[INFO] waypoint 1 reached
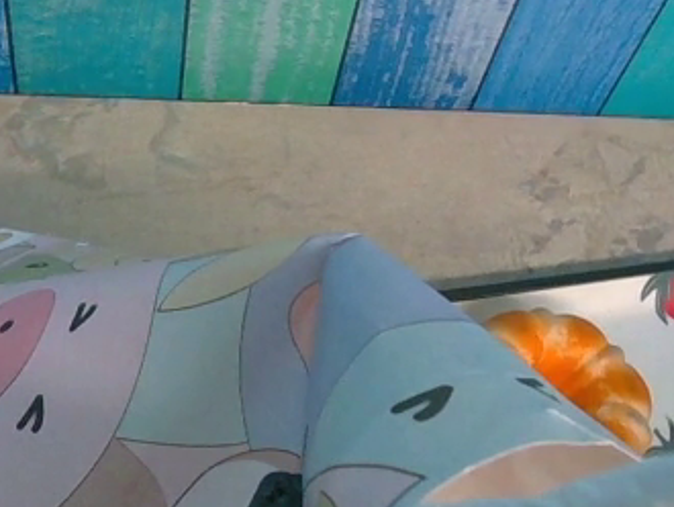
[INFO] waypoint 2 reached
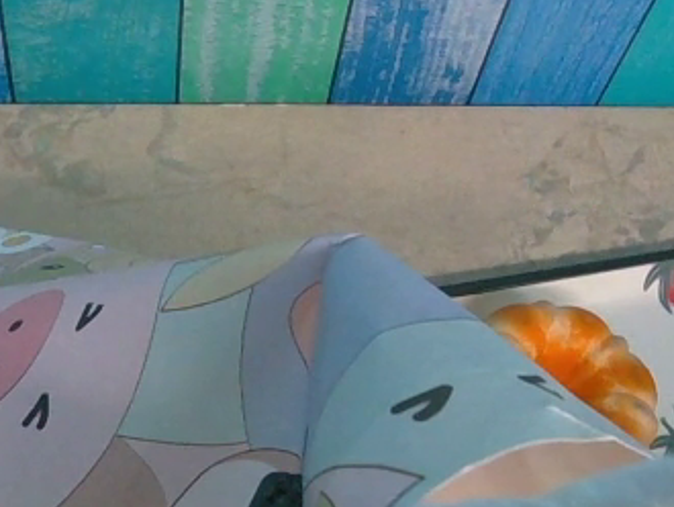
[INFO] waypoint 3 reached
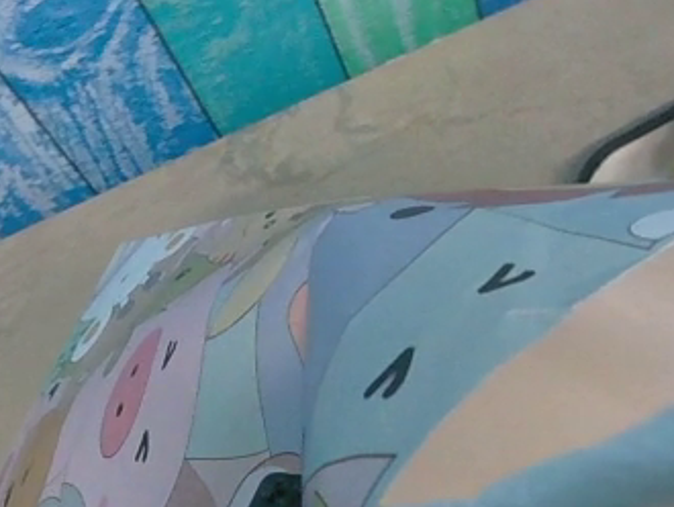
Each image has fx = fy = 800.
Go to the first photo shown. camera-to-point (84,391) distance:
0.163 m
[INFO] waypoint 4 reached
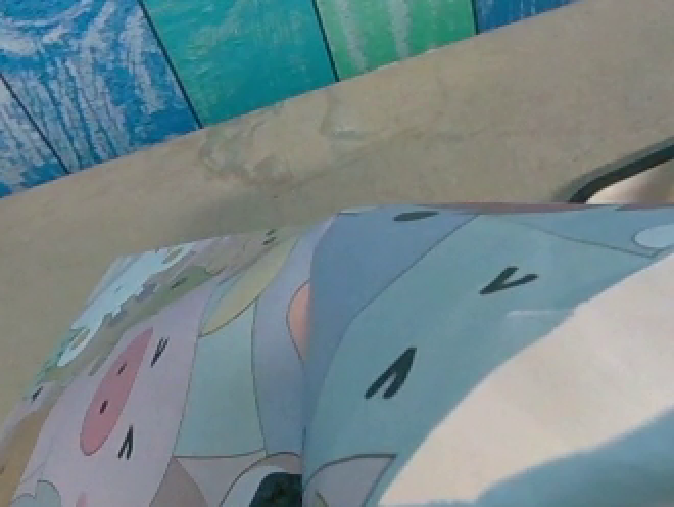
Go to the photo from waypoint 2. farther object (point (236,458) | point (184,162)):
point (184,162)
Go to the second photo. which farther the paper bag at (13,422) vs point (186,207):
point (186,207)
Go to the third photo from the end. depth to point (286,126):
0.464 m
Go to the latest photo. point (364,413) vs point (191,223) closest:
point (364,413)
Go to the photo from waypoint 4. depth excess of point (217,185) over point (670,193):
0.117 m
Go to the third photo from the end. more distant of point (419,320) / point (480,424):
point (419,320)
